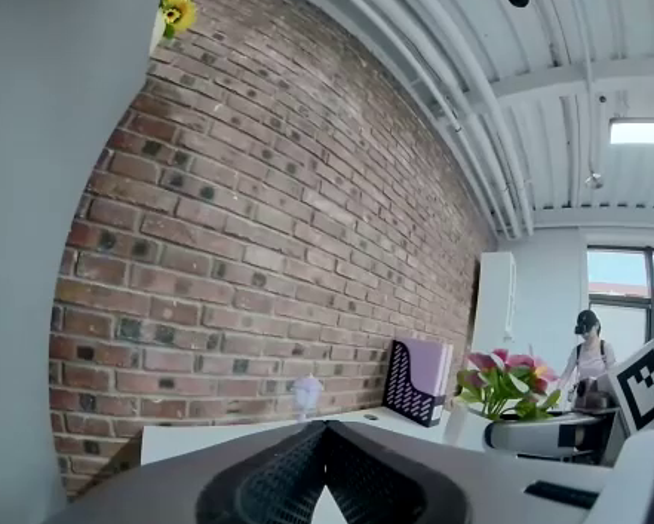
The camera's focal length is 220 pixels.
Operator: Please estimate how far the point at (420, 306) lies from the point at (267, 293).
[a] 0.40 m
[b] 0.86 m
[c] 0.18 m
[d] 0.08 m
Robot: [b]
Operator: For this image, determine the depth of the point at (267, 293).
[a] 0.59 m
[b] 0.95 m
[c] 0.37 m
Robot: [a]
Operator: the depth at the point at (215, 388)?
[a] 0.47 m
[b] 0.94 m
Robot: [a]
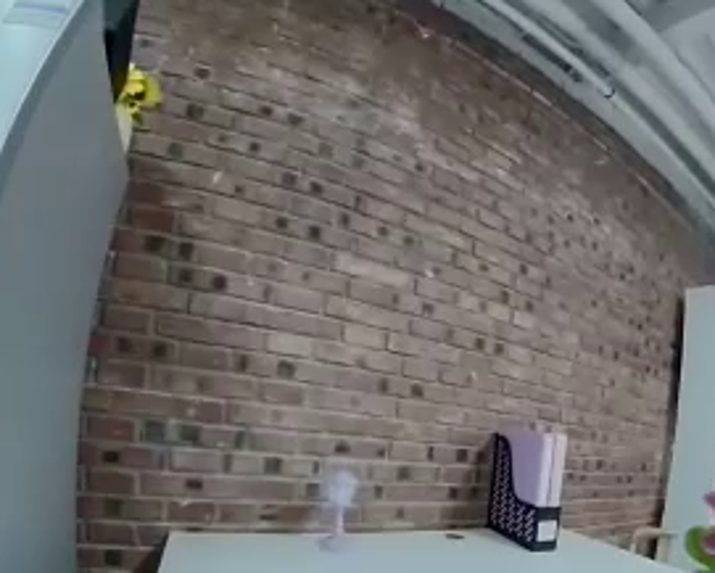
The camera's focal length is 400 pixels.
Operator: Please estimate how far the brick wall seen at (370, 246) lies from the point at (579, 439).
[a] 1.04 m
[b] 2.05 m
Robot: [a]
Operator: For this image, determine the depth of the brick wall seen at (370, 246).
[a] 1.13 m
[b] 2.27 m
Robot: [a]
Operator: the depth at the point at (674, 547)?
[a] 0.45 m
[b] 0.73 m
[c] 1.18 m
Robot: [c]
